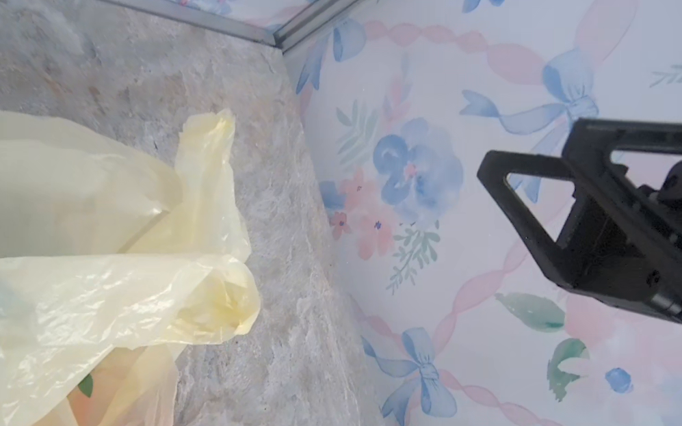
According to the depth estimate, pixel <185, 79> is 0.580 m from the camera.
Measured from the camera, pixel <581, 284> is 0.258 m away.
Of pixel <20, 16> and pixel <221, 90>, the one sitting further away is pixel <221, 90>.
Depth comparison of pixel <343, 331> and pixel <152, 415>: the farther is pixel <343, 331>.
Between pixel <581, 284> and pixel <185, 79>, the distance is 0.497 m.
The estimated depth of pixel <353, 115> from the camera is 0.794 m.
